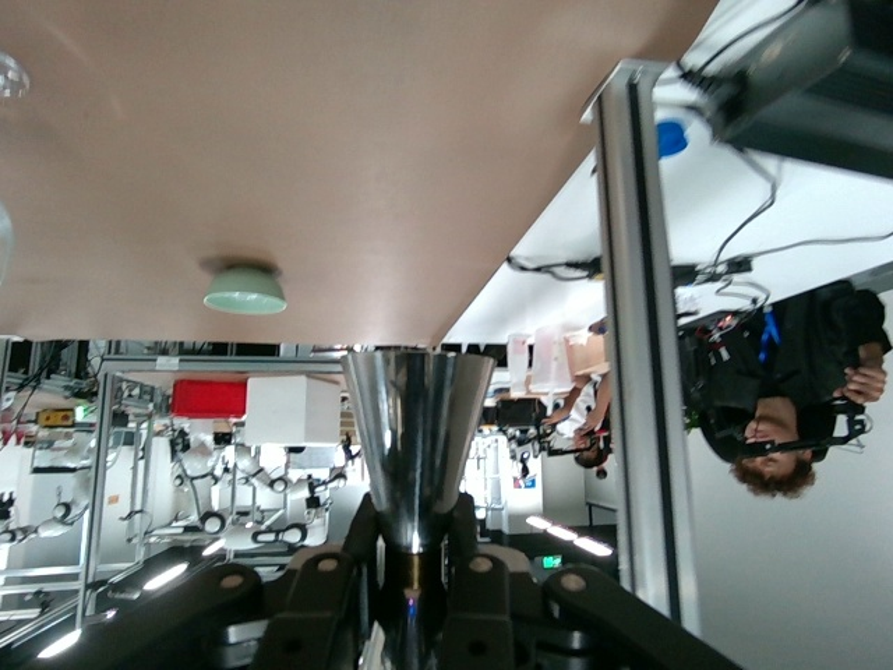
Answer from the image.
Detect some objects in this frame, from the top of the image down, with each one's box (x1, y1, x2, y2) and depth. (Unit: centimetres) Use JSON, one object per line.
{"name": "blue round object", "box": [656, 119, 688, 159], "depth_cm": 53.1}
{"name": "green bowl", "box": [204, 267, 287, 315], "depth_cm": 88.0}
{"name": "clear plastic container", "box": [530, 325, 573, 395], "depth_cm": 147.1}
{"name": "clear plastic container", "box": [506, 334, 530, 395], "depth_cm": 156.4}
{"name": "white box", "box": [244, 375, 340, 445], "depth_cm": 220.6}
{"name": "red box", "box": [172, 380, 247, 419], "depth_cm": 235.8}

